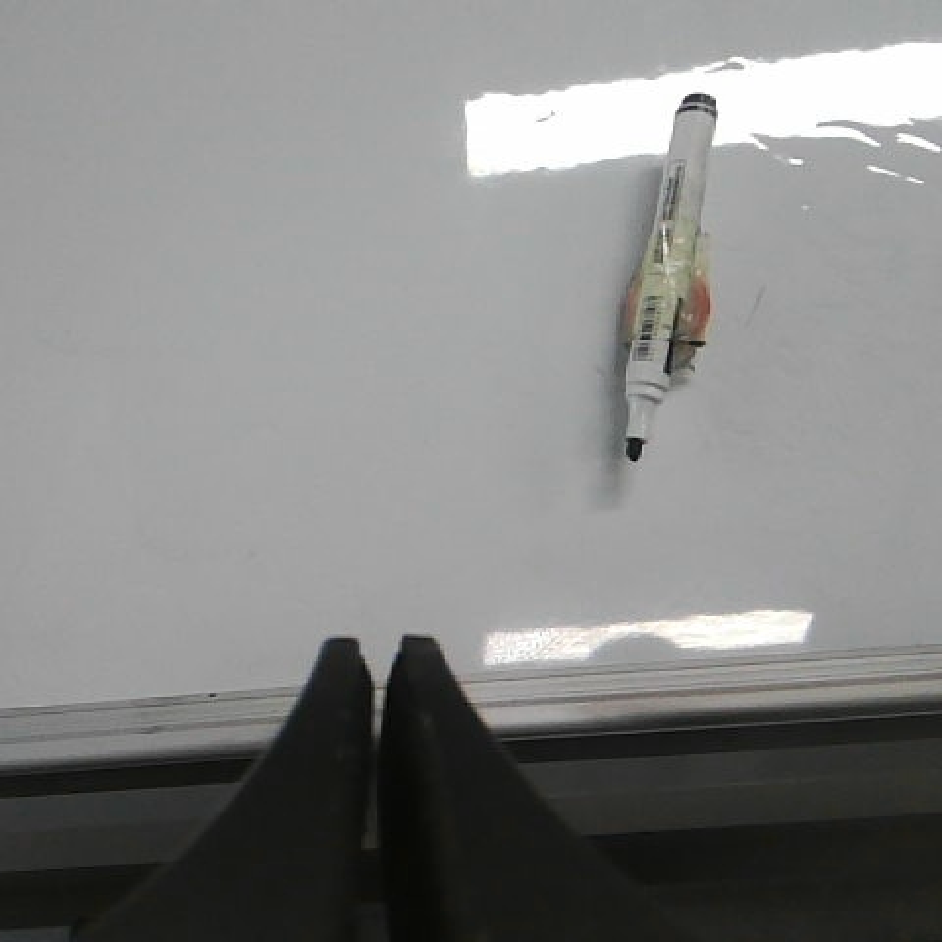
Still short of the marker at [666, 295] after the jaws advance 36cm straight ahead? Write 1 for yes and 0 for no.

0

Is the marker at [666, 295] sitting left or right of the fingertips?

right

